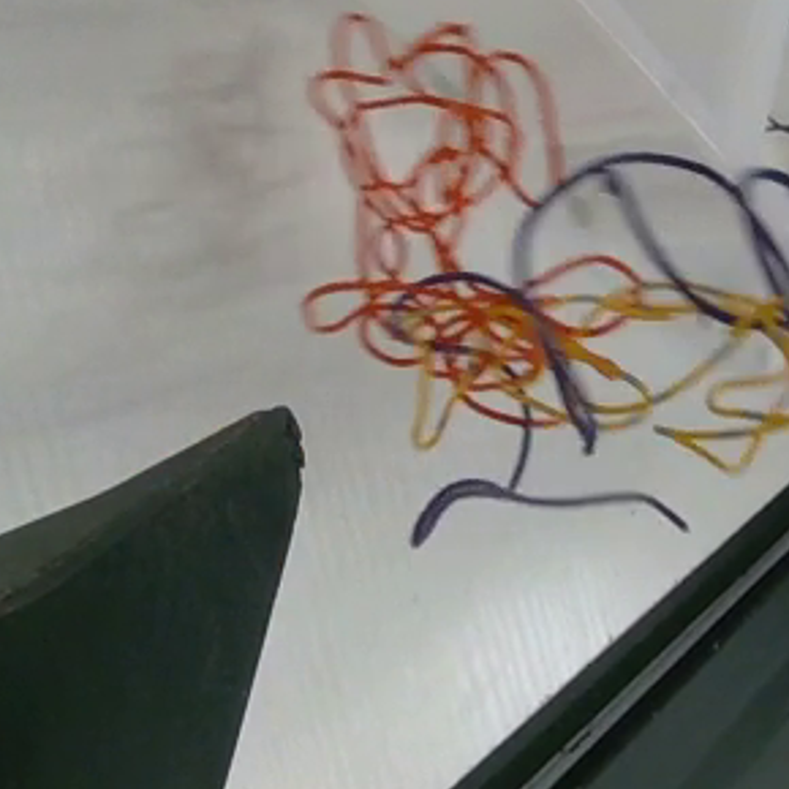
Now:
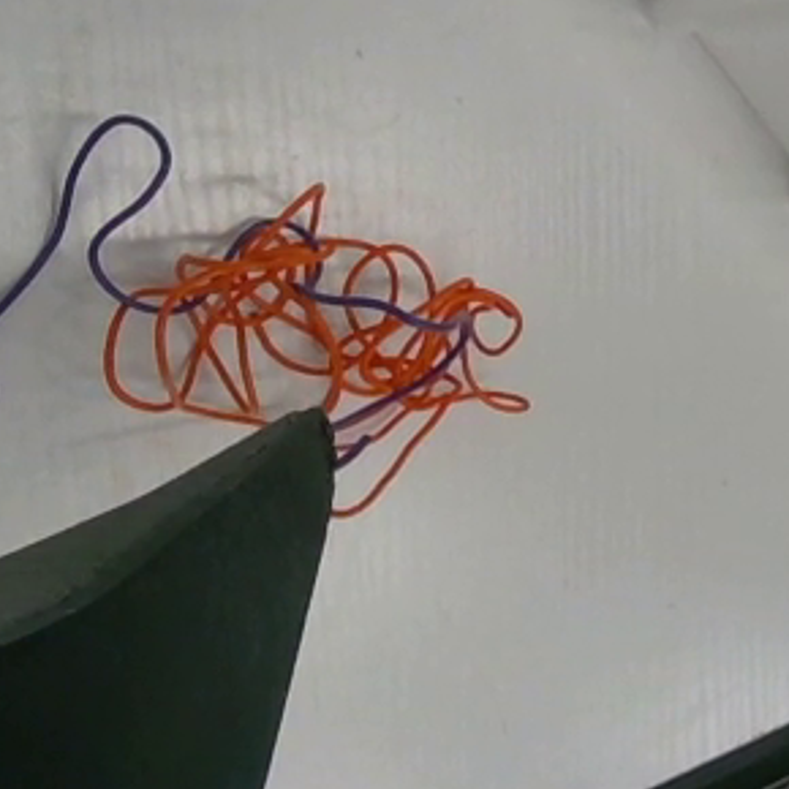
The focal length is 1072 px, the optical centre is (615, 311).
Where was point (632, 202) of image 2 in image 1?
[258, 157]
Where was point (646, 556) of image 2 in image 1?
[373, 553]
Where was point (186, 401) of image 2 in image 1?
out of view
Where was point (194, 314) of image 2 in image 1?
out of view
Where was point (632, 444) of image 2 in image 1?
[326, 435]
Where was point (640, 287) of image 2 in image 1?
[292, 253]
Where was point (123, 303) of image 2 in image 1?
out of view
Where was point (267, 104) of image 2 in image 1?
out of view
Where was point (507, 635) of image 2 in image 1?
hidden
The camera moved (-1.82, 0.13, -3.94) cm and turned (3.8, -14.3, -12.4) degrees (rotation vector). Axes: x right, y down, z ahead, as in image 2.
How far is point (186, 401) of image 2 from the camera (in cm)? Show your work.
Same point in image 1: out of view, so can't triangulate
Depth by eye: about 24.6 cm
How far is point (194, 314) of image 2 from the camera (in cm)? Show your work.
Same point in image 1: out of view, so can't triangulate
Depth by eye: about 24.3 cm
